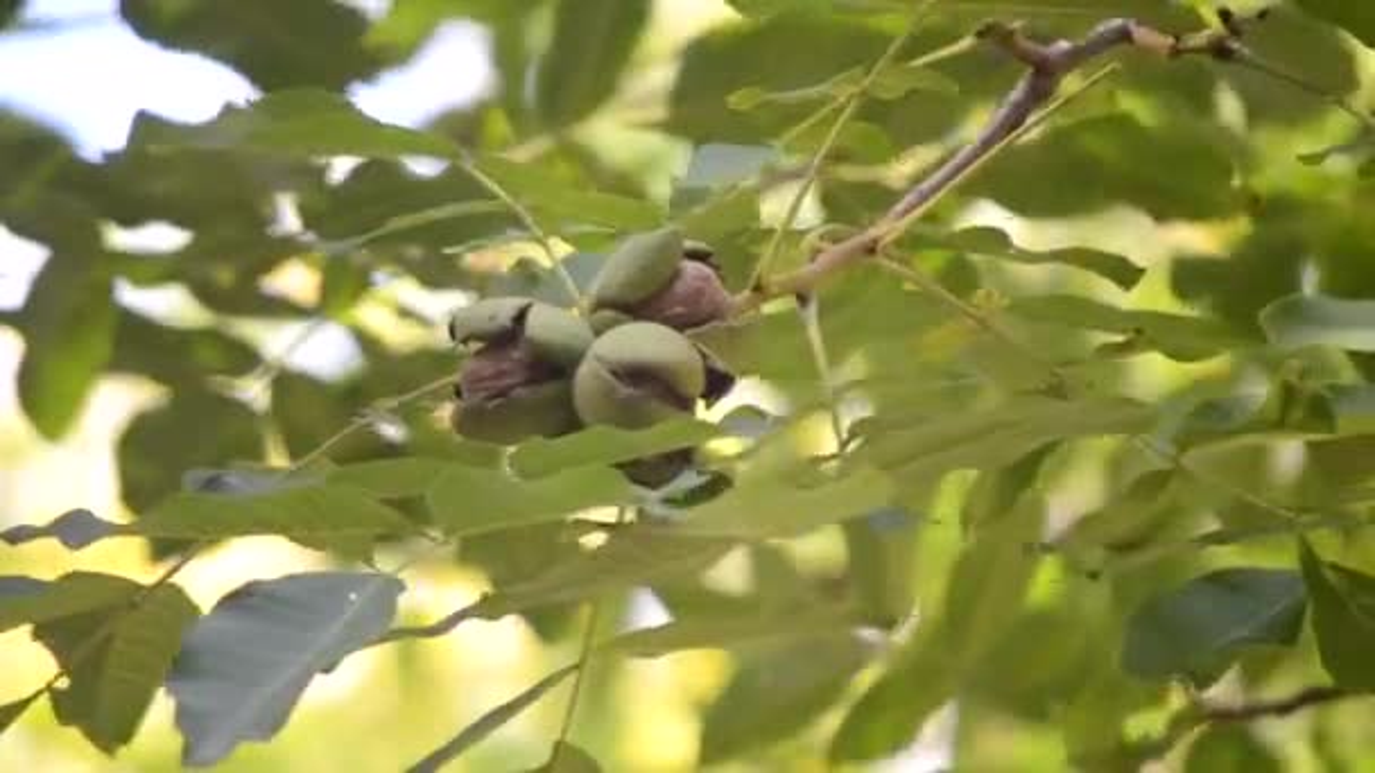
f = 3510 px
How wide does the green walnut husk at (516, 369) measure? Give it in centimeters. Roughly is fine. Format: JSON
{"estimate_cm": 4}
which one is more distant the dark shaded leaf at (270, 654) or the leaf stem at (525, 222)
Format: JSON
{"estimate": "leaf stem"}
